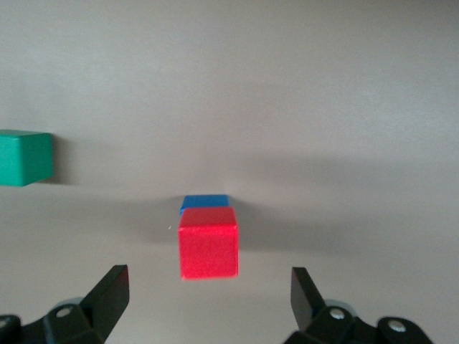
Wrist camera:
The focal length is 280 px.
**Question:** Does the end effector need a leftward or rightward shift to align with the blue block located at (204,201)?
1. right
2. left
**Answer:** 2.

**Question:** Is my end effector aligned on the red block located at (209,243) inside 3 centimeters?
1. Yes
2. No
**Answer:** 1.

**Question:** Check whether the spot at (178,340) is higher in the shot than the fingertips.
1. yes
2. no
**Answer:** 2.

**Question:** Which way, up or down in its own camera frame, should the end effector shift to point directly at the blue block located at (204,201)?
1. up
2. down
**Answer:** 1.

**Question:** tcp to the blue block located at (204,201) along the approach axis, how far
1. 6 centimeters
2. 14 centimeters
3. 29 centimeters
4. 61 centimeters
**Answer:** 2.

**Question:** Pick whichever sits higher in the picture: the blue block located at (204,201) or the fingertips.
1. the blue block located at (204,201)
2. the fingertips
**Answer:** 1.

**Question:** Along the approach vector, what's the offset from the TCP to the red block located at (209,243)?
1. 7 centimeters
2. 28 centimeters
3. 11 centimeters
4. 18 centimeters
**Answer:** 1.

